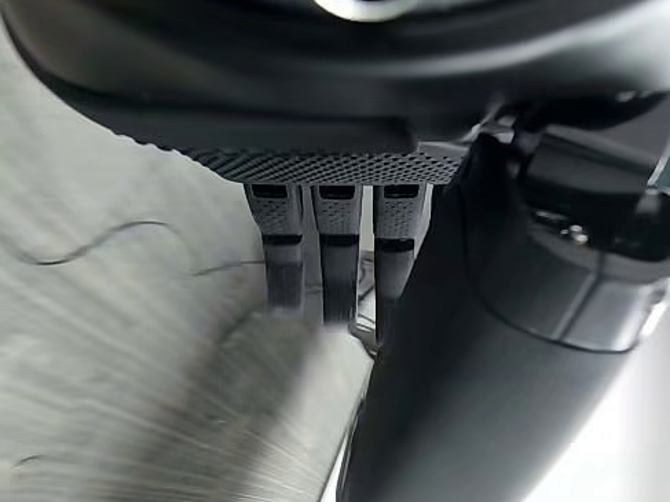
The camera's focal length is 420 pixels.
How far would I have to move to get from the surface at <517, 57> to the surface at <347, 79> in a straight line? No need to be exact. 0.06 m.
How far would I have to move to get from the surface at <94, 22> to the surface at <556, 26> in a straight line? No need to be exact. 0.16 m.
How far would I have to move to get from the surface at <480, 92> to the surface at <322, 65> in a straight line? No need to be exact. 0.06 m.
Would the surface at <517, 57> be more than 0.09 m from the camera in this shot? Yes.
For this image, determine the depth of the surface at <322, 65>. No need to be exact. 0.16 m.
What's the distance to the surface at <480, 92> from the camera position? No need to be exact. 0.16 m.
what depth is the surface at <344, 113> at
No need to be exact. 0.17 m.
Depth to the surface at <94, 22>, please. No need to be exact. 0.15 m.
